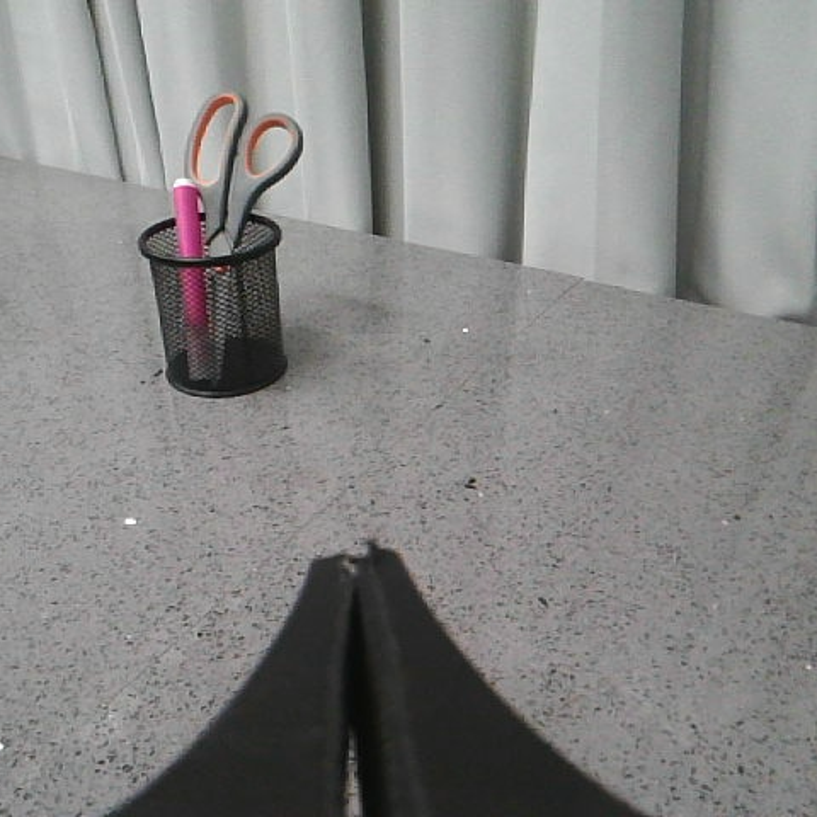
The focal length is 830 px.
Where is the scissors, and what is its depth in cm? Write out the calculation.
Position in the image: (230, 194)
Edge pixels: (189, 141), (261, 193)
Apparent size = √((261 - 189)² + (193 - 141)²) = 89 px
True size ≈ 6.0 cm
Distance = focal length × true size / apparent size = 830 × 6.0 / 89 = 56.0 cm
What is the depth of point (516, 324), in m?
0.621
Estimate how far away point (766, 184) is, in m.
0.618
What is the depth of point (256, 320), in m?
0.538
